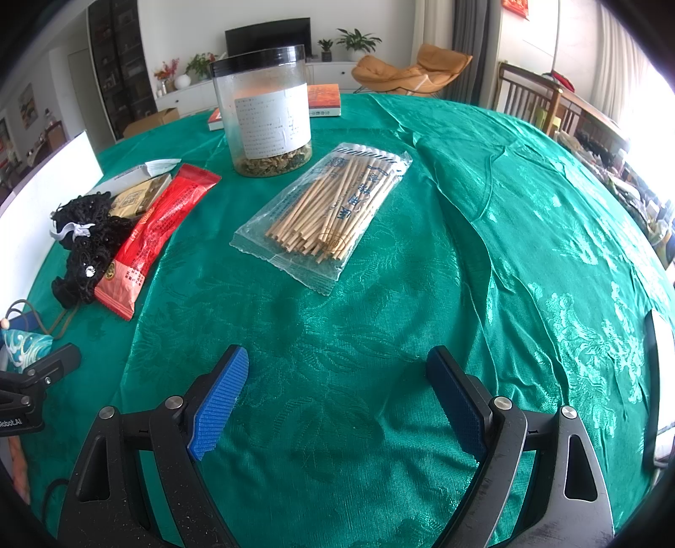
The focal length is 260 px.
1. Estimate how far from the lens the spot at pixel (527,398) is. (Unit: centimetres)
It's about 9.4 cm away.
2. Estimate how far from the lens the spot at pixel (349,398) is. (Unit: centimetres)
It's about 10.5 cm away.
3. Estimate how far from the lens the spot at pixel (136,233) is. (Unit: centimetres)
It's about 13.9 cm away.
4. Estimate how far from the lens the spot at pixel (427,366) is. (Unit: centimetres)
It's about 10.8 cm away.
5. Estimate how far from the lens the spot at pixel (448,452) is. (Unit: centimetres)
It's about 8.5 cm away.
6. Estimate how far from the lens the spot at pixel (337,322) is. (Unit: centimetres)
It's about 12.8 cm away.
